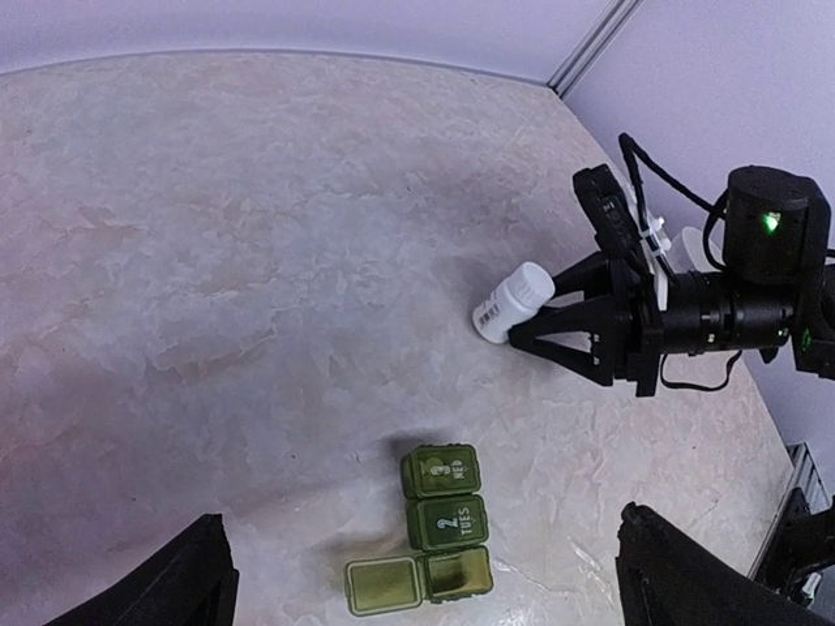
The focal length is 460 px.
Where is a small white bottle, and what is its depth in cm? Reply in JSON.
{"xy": [526, 290], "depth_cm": 30.0}
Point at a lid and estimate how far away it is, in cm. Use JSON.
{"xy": [381, 586], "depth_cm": 20.0}
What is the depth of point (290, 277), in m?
0.294
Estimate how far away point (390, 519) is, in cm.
24.1
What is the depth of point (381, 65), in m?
0.482
